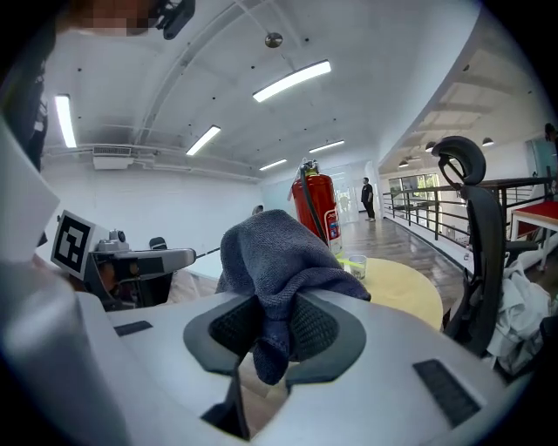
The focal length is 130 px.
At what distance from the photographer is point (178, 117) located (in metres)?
2.17

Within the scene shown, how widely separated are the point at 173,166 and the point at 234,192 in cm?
270.6

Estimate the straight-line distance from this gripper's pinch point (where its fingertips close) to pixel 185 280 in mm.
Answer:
3121

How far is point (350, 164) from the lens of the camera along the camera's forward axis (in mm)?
4531

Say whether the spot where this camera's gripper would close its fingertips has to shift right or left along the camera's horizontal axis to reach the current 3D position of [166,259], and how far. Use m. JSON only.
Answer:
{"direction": "left", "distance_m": 0.128}

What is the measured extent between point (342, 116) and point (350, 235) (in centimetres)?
384.0

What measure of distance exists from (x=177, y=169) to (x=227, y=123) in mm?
2015

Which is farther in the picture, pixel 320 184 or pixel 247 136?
pixel 247 136

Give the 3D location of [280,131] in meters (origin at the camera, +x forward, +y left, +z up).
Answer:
(4.087, -0.117, 3.133)

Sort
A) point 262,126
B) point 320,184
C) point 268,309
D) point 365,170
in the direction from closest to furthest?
point 268,309 < point 320,184 < point 262,126 < point 365,170

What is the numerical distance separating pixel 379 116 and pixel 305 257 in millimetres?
4628

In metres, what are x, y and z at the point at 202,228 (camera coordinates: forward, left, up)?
(4.172, 2.550, -0.252)

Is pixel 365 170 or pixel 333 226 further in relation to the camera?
pixel 365 170

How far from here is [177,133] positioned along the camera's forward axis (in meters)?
2.69

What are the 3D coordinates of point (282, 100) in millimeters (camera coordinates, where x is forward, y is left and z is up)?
(2641, -129, 3067)

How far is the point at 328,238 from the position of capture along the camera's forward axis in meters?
0.35

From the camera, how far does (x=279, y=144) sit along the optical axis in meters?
4.90

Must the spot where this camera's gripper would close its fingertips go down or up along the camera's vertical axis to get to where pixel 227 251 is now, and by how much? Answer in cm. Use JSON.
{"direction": "up", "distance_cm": 2.8}

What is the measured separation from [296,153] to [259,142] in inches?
69.44

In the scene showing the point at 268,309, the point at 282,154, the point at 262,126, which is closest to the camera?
the point at 268,309

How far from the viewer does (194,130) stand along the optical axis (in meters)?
2.86

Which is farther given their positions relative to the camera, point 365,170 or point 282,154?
point 282,154

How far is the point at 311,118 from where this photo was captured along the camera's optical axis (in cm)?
348.9

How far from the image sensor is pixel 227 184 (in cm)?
521.0

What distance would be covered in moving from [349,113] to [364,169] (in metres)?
2.23

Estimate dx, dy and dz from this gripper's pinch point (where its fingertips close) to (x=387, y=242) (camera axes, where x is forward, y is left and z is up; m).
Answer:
(2.129, -2.293, -0.388)

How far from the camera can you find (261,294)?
0.278 feet
